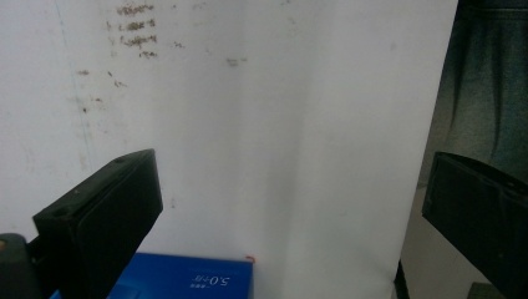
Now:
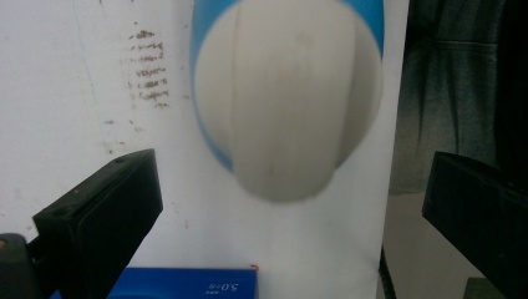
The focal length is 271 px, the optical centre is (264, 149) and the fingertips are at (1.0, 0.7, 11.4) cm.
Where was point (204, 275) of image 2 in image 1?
[190, 265]
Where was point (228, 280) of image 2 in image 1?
[219, 273]
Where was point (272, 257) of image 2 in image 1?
[273, 251]
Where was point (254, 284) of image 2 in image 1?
[249, 279]
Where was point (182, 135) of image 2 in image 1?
[171, 93]
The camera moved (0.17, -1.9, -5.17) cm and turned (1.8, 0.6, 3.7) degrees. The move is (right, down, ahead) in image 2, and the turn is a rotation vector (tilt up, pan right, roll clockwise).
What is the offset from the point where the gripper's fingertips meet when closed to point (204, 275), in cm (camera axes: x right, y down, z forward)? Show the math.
Same point in image 1: (190, 265)
Lens distortion: small
Corrected for the turn = (190, 265) rotated by (-1.8, -0.6, -3.7) degrees = (194, 280)
Parallax in x = 194 − 204 = -10 px
Pixels from centre = 194 − 264 = -70 px
Depth = (focal length × move right − pixels from centre × move ahead) / parallax = (271 × 0.17 − (-70) × (-5.17)) / (-10) = (46.07 − 361.9) / (-10) = -315.83 / (-10) = 31.6 cm
Right of the camera = (x − centre x) × depth / focal length = (204 − 264) × 31.6 / 271 = -7.0 cm
Down from the camera = (y − centre y) × depth / focal length = (275 − 149) × 31.6 / 271 = 14.7 cm
Offset = (right, down, depth) − fingertips = (-7.0, 14.7, 31.6) − (1.0, 0.7, 11.4) = (-8.0, 14.0, 20.2) cm
Between the fingers? no
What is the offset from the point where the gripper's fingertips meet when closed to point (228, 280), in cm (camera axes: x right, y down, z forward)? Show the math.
Same point in image 1: (219, 273)
Lens distortion: small
Corrected for the turn = (219, 273) rotated by (-1.8, -0.6, -3.7) degrees = (224, 286)
Parallax in y = 286 − 280 = 6 px, too small to triangulate
Depth ≈ 30.1 cm
Right of the camera = (x − centre x) × depth / focal length = (228 − 264) × 30.1 / 271 = -4.0 cm
Down from the camera = (y − centre y) × depth / focal length = (280 − 149) × 30.1 / 271 = 14.6 cm
Offset = (right, down, depth) − fingertips = (-4.0, 14.6, 30.1) − (1.0, 0.7, 11.4) = (-5.0, 13.9, 18.7) cm
Between the fingers? no
